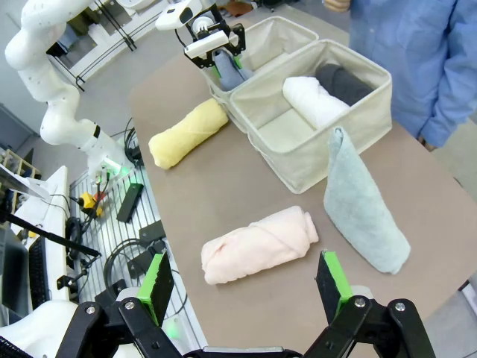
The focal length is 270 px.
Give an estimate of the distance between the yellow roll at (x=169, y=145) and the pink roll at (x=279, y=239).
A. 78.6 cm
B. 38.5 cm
B
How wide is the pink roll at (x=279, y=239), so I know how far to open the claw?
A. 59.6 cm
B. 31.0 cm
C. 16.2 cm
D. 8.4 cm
D
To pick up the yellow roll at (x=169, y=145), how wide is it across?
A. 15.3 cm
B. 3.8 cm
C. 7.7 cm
C
